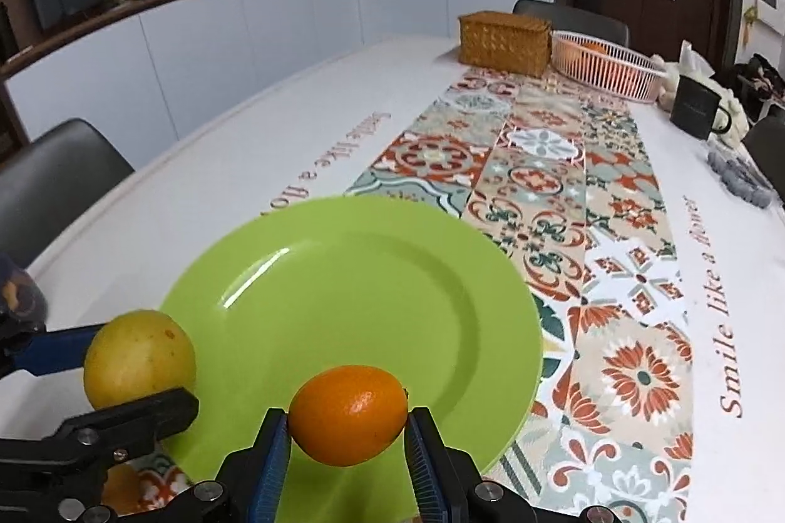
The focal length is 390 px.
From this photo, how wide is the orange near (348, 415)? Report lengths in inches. I'd estimate 1.5 in.
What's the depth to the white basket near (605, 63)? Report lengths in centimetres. Its depth is about 45.5 cm.
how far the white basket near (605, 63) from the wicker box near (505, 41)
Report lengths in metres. roughly 0.189 m
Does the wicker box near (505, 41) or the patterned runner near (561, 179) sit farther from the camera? It's the wicker box.
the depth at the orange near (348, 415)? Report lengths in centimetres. 10.8 cm, roughly.
